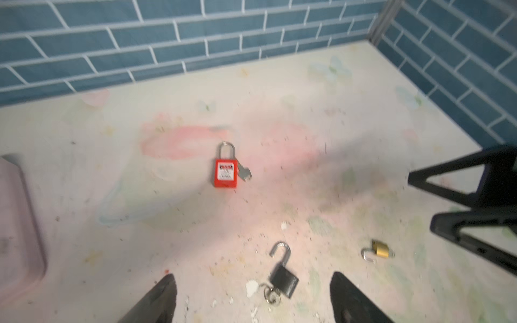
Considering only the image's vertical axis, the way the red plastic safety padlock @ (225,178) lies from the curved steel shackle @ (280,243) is up.
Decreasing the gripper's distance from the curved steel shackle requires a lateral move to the right.
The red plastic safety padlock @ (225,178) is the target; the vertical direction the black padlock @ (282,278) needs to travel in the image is up.
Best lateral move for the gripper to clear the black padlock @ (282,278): left.
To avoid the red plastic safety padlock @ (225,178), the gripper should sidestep right.
